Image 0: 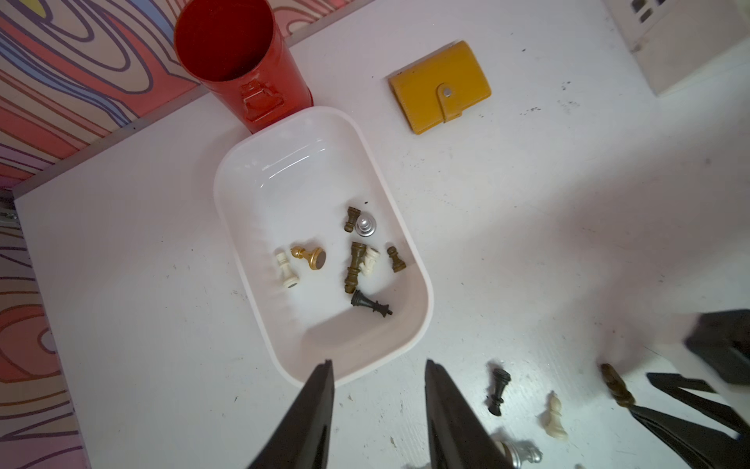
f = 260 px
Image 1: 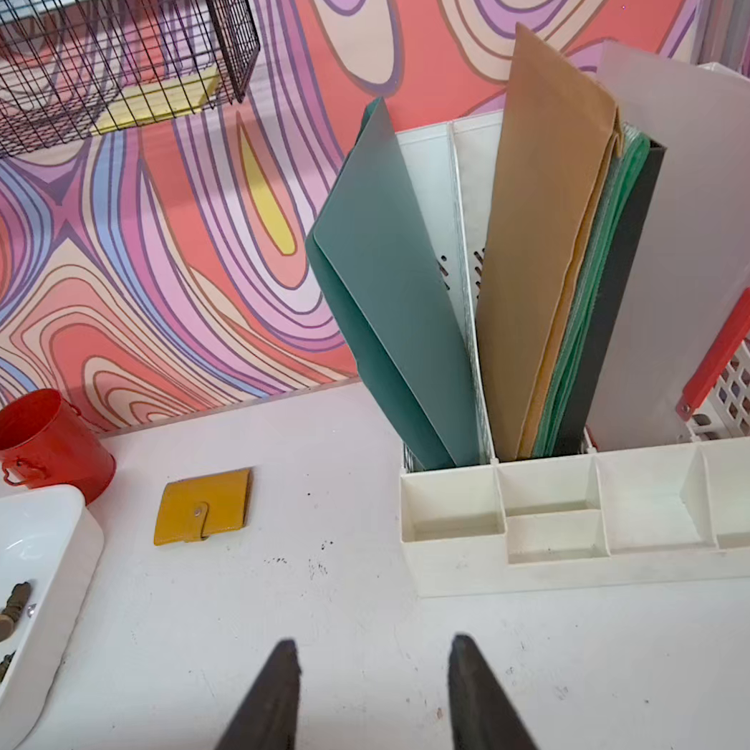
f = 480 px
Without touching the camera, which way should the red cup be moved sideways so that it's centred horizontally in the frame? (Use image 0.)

right

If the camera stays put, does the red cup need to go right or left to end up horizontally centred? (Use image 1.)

right

